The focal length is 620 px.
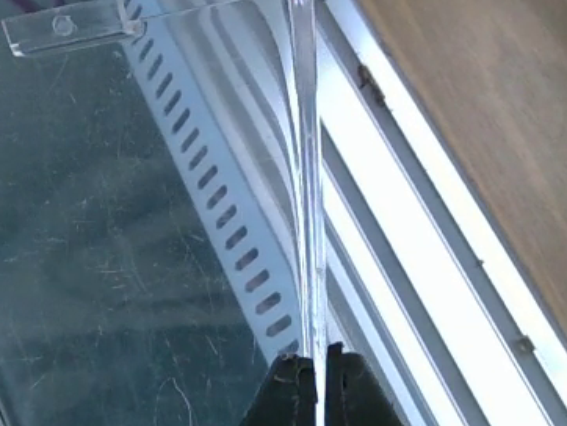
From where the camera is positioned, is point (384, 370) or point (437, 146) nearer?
point (437, 146)

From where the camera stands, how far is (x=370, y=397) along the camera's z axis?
7.6 cm

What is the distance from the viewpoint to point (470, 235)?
203mm

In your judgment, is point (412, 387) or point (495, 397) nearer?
point (495, 397)

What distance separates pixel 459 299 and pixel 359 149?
66 millimetres

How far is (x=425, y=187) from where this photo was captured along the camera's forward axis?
21.3 cm

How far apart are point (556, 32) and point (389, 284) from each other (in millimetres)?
106

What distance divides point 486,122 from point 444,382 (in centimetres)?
9.3

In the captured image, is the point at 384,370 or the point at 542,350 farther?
the point at 384,370

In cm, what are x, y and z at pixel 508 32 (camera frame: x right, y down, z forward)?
(6.9, -5.6, 18.2)

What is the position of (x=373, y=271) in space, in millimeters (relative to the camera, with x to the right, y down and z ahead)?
(34, 22, 234)

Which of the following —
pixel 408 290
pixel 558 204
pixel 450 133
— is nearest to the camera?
pixel 558 204

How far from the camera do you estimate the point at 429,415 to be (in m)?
0.224

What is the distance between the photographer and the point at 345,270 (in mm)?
242

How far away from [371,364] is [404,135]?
9.0 centimetres

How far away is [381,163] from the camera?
22.4 centimetres

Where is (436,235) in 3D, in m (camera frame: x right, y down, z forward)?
(0.053, 0.008, 0.212)

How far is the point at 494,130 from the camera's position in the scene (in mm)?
191

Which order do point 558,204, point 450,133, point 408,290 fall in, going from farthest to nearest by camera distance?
point 408,290 > point 450,133 > point 558,204

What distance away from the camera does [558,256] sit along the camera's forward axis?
18.2 centimetres

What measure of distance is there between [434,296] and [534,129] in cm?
6.9

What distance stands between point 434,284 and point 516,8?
0.096 m

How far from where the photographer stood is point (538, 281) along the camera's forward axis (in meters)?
0.188
